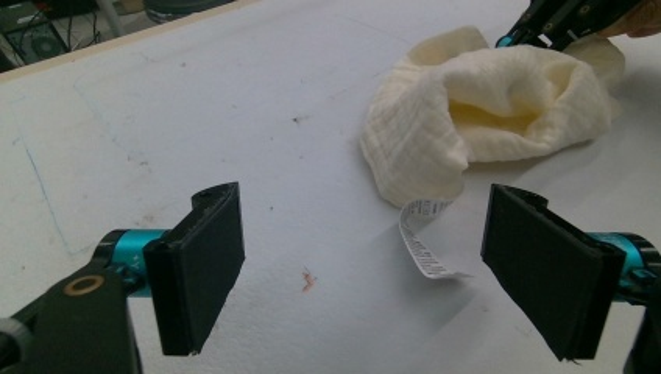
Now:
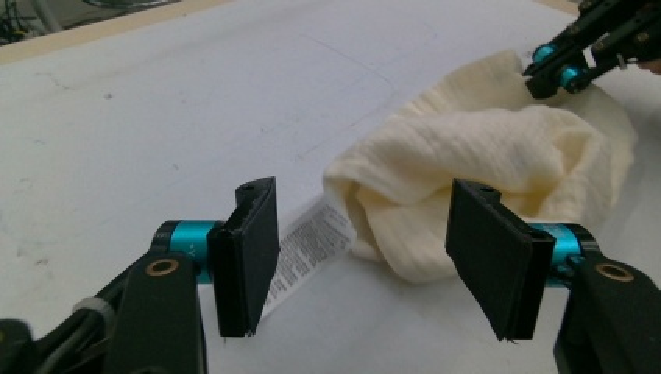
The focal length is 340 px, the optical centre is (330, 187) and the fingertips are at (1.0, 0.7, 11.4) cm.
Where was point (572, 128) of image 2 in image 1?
[557, 61]
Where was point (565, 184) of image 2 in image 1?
[547, 112]
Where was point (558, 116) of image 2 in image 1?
[543, 52]
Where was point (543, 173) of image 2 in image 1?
[530, 100]
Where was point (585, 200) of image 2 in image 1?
[565, 124]
